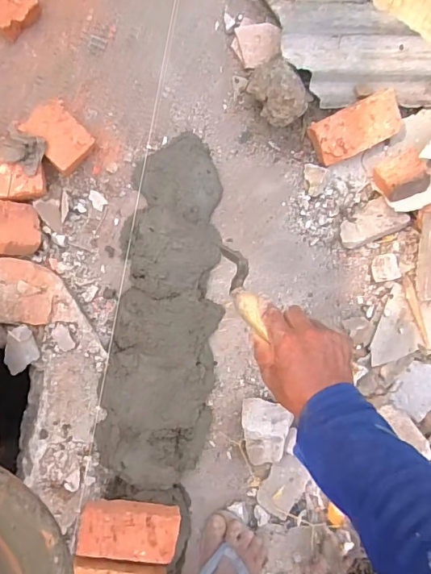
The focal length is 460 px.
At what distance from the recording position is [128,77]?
0.857 meters

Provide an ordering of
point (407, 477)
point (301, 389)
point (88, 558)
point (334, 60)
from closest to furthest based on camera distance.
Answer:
point (407, 477) → point (301, 389) → point (88, 558) → point (334, 60)

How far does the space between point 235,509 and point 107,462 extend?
0.828ft

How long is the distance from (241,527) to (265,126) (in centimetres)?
75.7

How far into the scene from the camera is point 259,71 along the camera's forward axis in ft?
2.791

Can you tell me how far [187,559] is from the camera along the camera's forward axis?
0.854 metres

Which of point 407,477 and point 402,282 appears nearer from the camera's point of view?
point 407,477

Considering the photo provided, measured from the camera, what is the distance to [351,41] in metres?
0.860

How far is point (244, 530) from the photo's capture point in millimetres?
837

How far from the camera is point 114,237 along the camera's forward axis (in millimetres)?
850

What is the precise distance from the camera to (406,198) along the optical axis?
2.868 feet

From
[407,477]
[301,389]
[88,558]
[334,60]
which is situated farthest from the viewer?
[334,60]

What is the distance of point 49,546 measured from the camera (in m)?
0.439

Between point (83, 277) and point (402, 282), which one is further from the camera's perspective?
point (402, 282)

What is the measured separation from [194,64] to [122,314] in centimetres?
49.9

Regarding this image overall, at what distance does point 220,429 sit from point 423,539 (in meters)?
0.551

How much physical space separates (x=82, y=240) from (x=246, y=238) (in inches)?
12.08

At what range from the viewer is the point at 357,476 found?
39.9cm

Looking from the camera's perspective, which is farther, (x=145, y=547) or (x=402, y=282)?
(x=402, y=282)

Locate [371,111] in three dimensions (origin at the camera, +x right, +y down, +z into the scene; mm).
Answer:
(292, -328, 860)

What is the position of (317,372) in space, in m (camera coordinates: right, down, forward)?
(0.103, 0.086, 0.463)

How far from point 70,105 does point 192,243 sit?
339mm

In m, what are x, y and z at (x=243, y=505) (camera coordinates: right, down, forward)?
(0.052, 0.408, 0.859)
